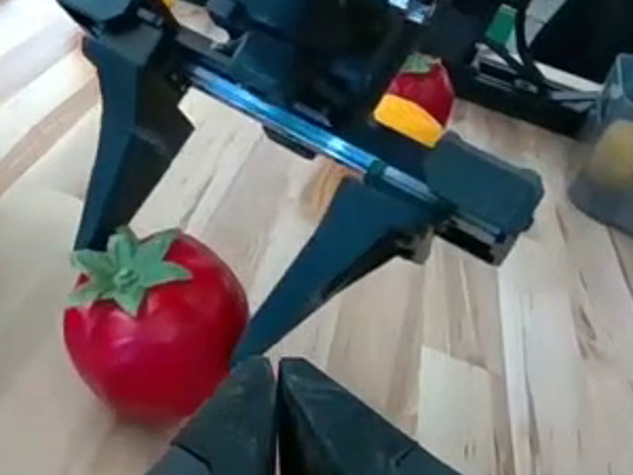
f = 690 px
**What distance separates the red tomato at <155, 319> from the camera?**
8.7 in, roughly.

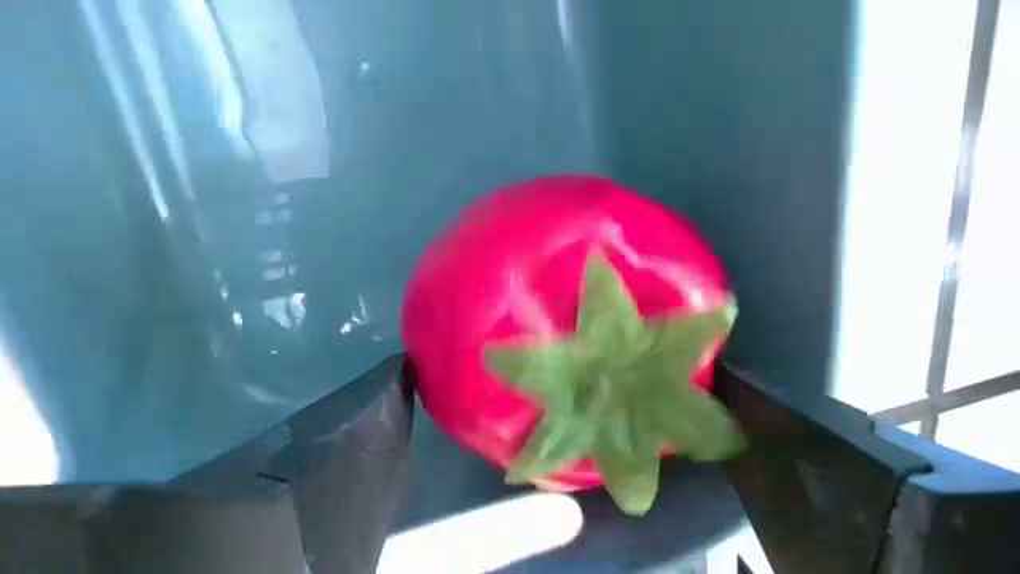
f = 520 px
**What distance separates the red tomato at <571, 311> from the camera?**
3.6 in, roughly.

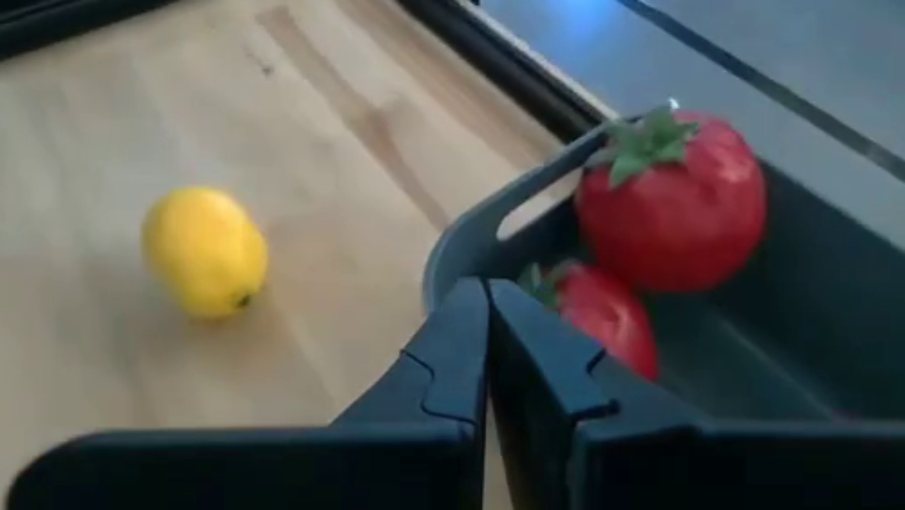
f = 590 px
**What distance separates the yellow lemon at <205, 246> from the camera?**
9.8 in, roughly.

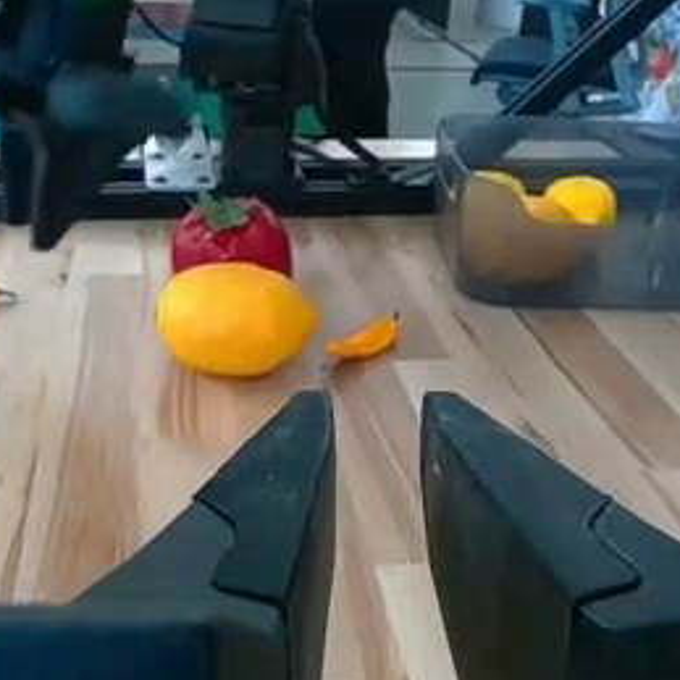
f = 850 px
**What distance separates the orange pepper at <374, 337> from the camera?**
18.1 in, roughly.

